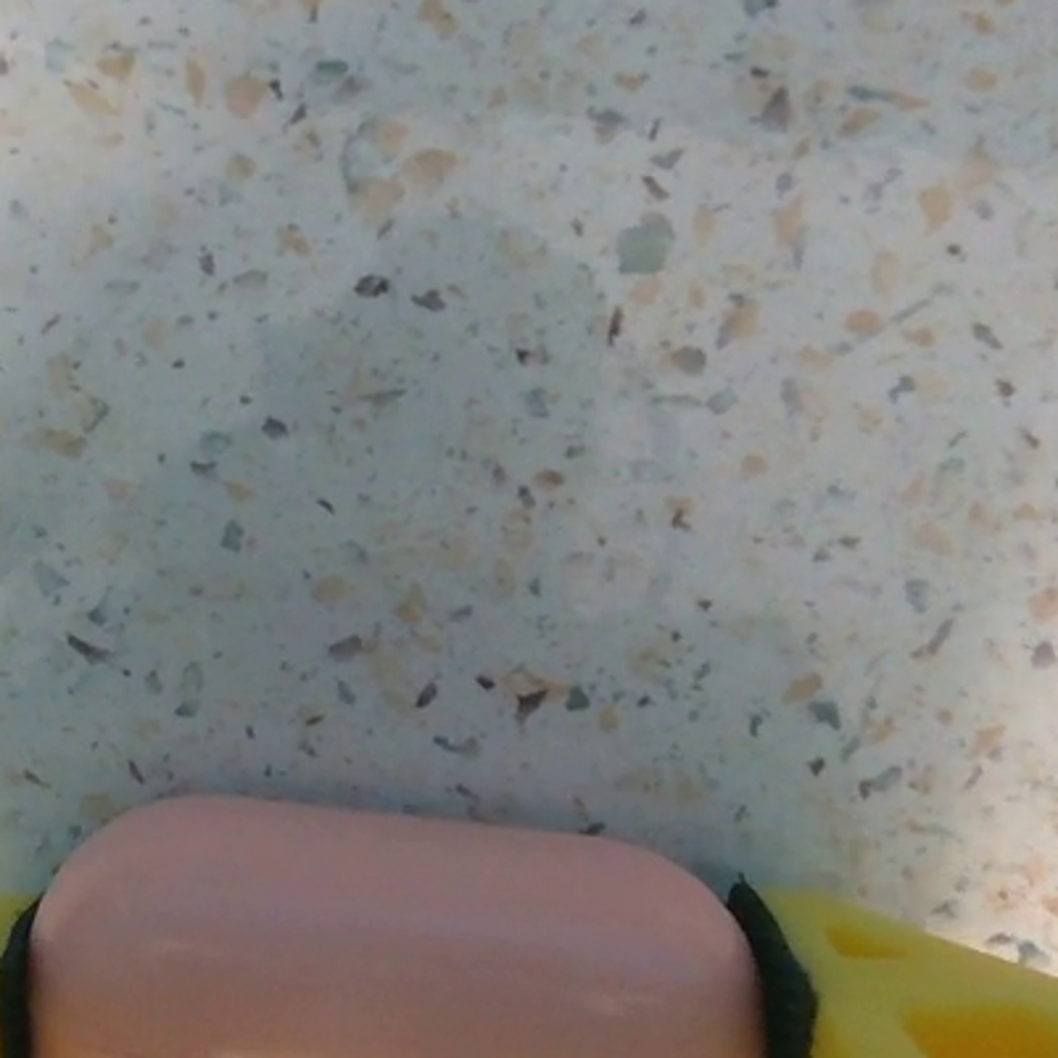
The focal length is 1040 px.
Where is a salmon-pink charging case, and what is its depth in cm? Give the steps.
Location: (291, 998)
Opposite edges: (30, 995), (758, 995)
Span in the image = 758 - 30 = 728 px
Real span ≈ 5.3 cm
Distance = focal length × real span / span in the image = 1040 × 5.3 / 728 = 7.6 cm
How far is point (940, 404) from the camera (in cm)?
8.5
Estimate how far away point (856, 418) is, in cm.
8.6
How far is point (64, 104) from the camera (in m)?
0.084
